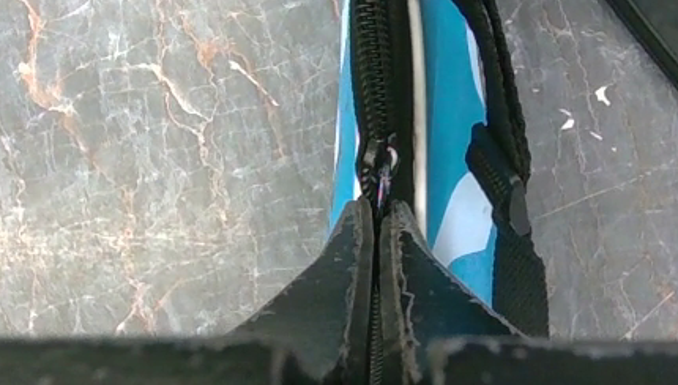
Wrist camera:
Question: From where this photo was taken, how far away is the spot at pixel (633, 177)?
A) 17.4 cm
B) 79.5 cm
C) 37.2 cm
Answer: C

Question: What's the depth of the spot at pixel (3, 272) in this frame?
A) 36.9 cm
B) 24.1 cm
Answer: A

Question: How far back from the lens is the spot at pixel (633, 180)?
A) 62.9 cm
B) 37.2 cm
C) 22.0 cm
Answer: B

